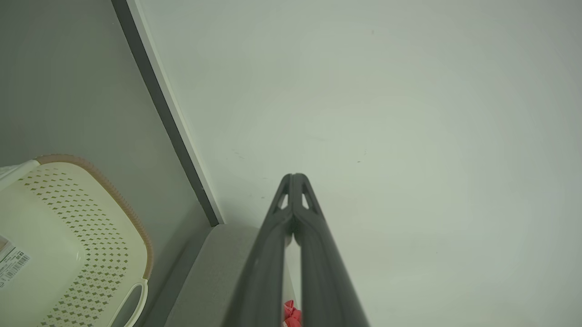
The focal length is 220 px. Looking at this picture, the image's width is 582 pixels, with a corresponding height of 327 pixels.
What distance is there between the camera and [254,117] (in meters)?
0.654

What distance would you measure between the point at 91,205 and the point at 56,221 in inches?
3.83

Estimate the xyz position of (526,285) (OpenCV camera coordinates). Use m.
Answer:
(0.950, 0.461, 0.848)

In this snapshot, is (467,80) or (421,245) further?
(421,245)

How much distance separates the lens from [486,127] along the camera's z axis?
1.922 feet

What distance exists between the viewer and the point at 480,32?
48.3 centimetres

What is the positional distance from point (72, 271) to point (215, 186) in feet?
1.453

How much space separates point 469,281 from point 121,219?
3.970ft

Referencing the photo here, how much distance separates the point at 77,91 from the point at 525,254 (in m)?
1.457

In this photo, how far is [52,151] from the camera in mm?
422

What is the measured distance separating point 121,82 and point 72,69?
127 millimetres

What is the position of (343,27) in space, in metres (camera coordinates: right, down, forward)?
(0.117, -0.347, 0.518)

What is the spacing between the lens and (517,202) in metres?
0.670

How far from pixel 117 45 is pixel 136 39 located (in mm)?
58

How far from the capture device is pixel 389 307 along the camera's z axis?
1033 mm

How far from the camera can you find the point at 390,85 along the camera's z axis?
0.567m

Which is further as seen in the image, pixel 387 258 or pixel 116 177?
pixel 387 258

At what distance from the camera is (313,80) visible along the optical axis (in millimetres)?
585

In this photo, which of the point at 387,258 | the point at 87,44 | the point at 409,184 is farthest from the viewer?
the point at 387,258

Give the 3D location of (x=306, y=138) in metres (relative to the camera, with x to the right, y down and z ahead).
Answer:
(0.037, -0.106, 0.671)

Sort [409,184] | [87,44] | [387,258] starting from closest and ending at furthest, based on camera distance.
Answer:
[87,44] < [409,184] < [387,258]

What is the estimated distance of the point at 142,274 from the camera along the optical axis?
17.37 inches

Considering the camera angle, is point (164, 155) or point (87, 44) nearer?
point (87, 44)
